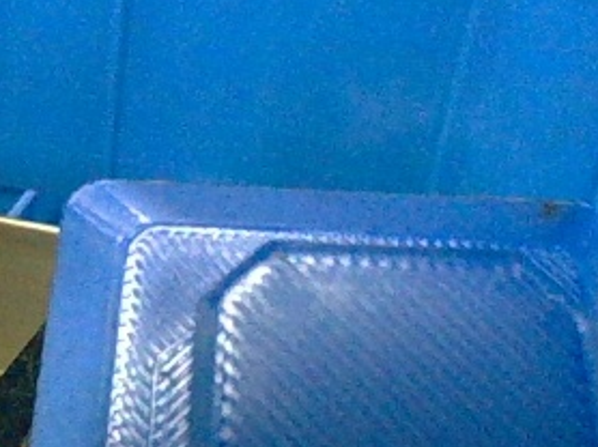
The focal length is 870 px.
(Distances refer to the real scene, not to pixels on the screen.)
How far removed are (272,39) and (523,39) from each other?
0.094 m

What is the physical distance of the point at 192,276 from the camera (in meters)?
0.065

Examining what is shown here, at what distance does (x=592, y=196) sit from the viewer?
14.07 inches

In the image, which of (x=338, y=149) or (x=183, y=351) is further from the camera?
(x=338, y=149)

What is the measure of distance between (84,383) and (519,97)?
11.74 inches

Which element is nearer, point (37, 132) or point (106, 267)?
point (106, 267)

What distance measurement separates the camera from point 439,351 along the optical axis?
0.066m

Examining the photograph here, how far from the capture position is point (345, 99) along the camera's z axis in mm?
341

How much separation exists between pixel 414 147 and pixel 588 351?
0.284 metres

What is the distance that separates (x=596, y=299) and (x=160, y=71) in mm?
291

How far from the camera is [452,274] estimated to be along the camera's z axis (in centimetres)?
6.8

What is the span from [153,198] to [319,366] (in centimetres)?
1.8

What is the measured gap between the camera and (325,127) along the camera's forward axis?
34.7cm

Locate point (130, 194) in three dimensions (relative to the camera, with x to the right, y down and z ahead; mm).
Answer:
(-13, -2, 67)

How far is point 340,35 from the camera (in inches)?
12.93

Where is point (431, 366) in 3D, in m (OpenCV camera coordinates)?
(0.009, 0.010, 0.066)

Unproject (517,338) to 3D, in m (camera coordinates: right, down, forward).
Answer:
(0.016, 0.008, 0.067)

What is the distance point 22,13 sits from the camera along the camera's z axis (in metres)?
0.335

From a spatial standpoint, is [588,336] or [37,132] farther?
[37,132]

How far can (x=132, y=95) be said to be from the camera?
346 mm

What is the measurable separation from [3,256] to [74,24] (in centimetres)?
9.5
